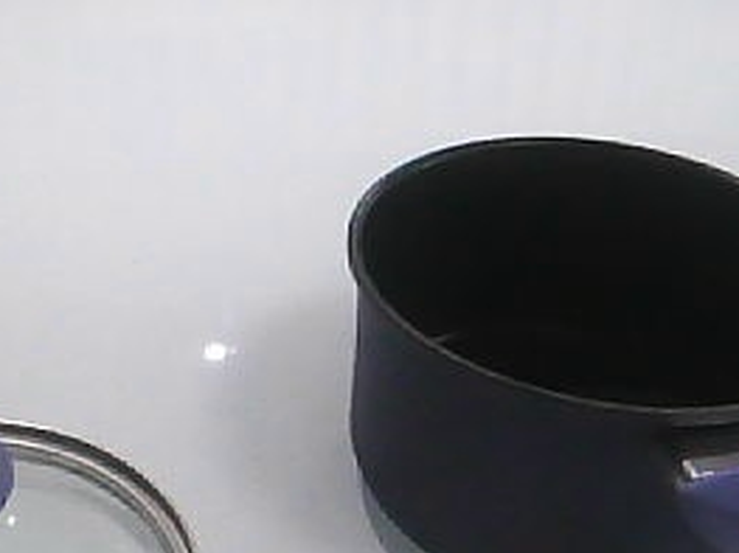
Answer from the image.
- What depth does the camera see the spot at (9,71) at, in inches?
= 30
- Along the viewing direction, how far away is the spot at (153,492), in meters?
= 0.47
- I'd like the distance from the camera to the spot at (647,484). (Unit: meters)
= 0.41
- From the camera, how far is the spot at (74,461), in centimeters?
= 49
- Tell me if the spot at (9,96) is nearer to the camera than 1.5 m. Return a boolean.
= true
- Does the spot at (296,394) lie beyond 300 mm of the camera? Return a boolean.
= true
